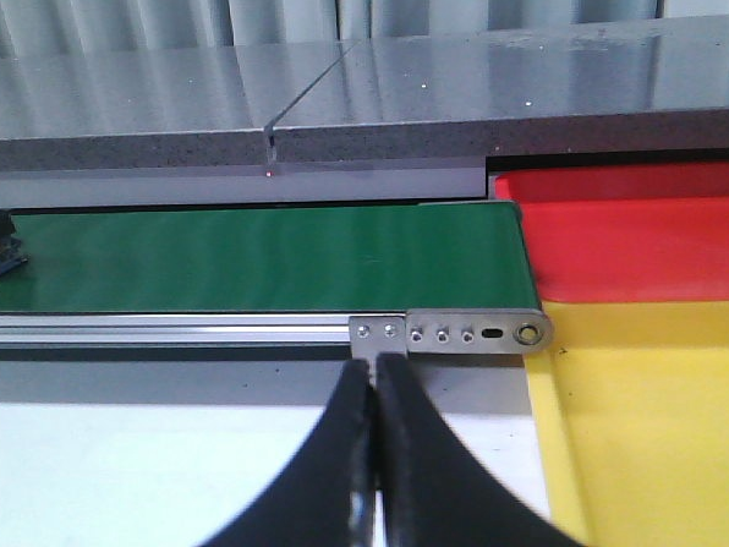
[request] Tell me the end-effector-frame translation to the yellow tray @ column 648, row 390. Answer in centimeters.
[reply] Right: 16.3cm, then down: 14.2cm, then forward: 21.2cm
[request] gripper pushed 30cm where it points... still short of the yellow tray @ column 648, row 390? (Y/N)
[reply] N
